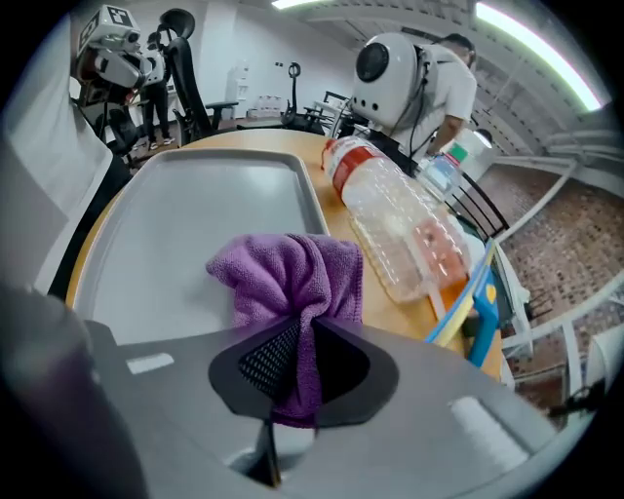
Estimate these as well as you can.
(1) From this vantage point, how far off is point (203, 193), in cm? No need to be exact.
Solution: 16 centimetres from the camera.
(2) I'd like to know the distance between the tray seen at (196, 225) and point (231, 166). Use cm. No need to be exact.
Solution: My estimate is 13 centimetres.
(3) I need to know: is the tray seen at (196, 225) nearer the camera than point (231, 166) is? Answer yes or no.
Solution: Yes.
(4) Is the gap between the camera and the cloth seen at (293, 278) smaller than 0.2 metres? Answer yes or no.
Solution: Yes.
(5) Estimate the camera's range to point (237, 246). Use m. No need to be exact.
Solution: I'd say 0.11 metres.
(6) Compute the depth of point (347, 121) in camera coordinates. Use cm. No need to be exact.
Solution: Around 151 centimetres.
